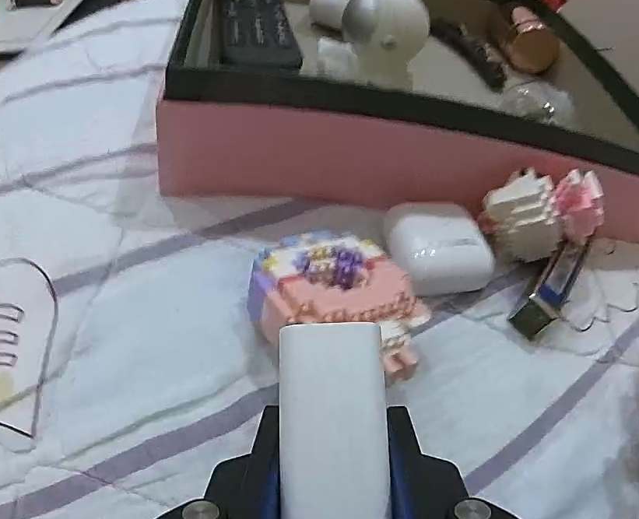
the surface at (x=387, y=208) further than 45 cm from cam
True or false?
False.

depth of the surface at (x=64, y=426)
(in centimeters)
12.4 cm.

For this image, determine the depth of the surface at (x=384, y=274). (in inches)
6.1 in.

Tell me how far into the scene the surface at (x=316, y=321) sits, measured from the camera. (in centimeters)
13.8 cm.

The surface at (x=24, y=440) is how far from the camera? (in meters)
0.117 m.

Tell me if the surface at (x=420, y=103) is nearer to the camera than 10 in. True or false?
True.

